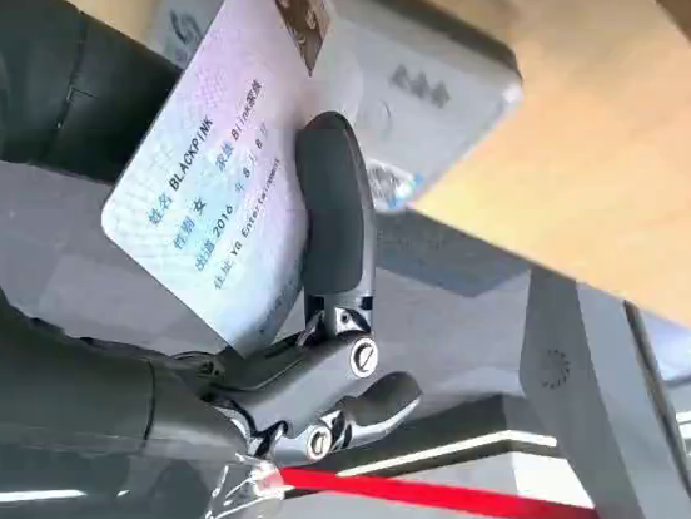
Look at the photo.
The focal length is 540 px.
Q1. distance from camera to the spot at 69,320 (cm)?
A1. 220.1 centimetres.

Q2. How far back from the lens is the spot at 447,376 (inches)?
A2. 117.3 inches.

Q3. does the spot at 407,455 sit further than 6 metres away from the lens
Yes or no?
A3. No.

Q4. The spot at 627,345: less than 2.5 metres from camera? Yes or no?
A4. Yes.

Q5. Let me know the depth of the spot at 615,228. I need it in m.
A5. 0.319 metres.

